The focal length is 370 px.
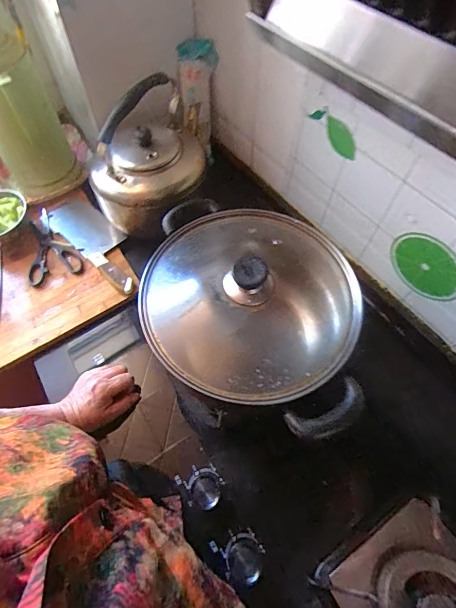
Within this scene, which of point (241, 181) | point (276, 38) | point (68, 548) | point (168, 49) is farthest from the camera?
point (168, 49)

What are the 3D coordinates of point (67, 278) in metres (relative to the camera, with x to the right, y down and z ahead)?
(-0.335, -0.056, 0.742)

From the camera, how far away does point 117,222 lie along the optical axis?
0.746 metres

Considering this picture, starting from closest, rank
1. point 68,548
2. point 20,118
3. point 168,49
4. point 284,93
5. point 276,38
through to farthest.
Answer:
point 68,548 < point 276,38 < point 284,93 < point 20,118 < point 168,49

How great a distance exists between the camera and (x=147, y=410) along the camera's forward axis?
2.288 metres

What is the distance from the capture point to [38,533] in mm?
203

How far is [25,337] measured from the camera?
2.238ft

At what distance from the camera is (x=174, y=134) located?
72.4 centimetres

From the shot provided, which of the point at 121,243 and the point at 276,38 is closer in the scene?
the point at 276,38

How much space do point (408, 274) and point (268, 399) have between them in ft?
1.202

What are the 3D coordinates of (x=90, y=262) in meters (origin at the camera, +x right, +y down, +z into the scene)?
(-0.289, -0.089, 0.747)

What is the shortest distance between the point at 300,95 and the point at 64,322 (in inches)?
23.33

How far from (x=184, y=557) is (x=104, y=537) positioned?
80 millimetres

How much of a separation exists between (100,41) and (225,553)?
1.066m

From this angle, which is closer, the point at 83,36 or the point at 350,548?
the point at 350,548

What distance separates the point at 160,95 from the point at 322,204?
1.253 feet

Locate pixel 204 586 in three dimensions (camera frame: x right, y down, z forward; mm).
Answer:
(-19, 206, 298)

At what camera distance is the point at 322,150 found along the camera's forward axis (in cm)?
65.3

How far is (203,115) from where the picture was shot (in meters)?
0.850

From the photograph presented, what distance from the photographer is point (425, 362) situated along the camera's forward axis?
699 millimetres

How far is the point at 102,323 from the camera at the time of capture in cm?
72.0

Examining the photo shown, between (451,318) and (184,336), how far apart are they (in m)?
0.440

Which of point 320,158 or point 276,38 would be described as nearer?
point 276,38
